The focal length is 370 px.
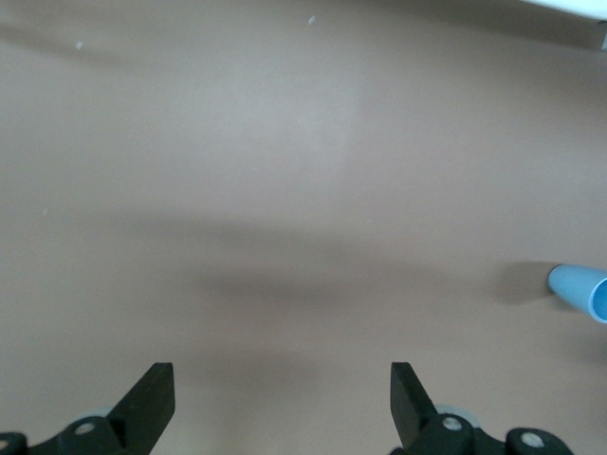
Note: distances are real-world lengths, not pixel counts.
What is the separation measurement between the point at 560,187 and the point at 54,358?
0.883m

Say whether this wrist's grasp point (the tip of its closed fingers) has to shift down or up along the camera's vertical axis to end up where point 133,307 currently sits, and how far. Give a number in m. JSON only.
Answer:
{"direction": "down", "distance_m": 0.060}

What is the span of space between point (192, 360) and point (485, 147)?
0.595 m

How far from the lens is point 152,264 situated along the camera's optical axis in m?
0.576

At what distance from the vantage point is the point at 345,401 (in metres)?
0.661

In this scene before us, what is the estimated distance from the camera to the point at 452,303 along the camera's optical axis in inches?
25.22

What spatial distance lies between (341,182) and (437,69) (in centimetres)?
22.2

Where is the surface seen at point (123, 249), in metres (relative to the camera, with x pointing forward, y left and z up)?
(0.566, 0.282, -0.028)

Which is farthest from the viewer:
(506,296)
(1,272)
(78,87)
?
(506,296)

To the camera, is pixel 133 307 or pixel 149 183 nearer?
pixel 149 183

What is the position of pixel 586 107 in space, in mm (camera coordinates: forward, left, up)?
(587, -451, 200)

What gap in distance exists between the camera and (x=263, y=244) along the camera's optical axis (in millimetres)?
587

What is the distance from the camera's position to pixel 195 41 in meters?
0.512

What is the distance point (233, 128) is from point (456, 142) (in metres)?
0.347

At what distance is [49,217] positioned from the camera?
544 millimetres

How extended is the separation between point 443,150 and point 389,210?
5.01 inches

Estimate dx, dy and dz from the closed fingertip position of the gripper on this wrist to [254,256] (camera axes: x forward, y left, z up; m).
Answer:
(0.425, 0.073, 0.023)

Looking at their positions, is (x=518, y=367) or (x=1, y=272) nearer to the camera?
(x=1, y=272)

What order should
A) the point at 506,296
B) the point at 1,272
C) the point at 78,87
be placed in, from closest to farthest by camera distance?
1. the point at 78,87
2. the point at 1,272
3. the point at 506,296

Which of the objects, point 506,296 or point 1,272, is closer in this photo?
point 1,272

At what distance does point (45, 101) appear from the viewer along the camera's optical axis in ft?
1.675

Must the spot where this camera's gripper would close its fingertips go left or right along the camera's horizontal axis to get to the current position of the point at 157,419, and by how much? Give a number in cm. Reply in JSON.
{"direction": "left", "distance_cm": 4.5}

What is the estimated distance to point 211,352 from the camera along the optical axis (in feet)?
2.019

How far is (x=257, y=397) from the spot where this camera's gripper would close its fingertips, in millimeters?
536

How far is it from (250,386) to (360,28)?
0.599 metres

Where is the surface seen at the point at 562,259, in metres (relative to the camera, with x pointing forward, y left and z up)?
(0.645, -0.454, -0.049)

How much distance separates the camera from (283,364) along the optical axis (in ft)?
2.078
